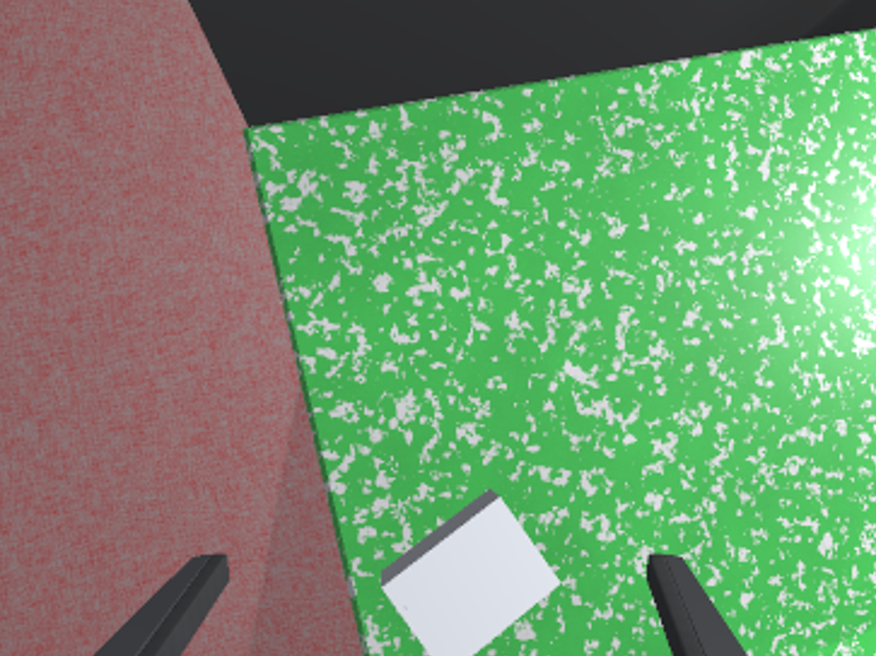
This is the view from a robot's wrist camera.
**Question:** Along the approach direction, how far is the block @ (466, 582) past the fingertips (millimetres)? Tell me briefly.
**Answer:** About 86 millimeters, forward only.

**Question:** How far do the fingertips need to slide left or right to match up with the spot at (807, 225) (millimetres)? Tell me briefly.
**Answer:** Roughly 127 millimeters right.

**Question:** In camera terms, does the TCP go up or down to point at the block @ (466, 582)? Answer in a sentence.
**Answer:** That's a move down.

